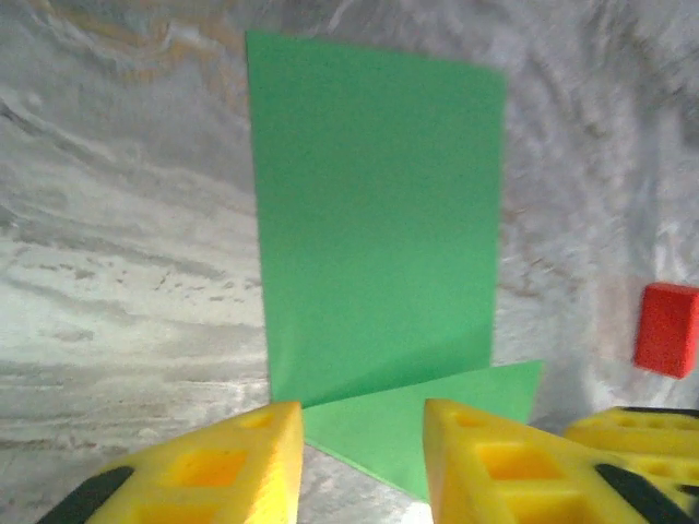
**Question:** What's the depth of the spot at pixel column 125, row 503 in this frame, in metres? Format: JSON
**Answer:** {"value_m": 0.056}

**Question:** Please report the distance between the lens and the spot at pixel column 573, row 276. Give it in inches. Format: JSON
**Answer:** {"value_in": 8.8}

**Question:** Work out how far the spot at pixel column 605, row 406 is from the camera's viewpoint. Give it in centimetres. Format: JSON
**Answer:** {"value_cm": 28.7}

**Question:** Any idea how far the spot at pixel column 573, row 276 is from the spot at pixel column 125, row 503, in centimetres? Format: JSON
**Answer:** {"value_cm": 22.4}

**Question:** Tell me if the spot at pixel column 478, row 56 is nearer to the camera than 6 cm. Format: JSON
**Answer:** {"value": false}

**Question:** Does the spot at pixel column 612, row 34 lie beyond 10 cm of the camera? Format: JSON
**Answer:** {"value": true}

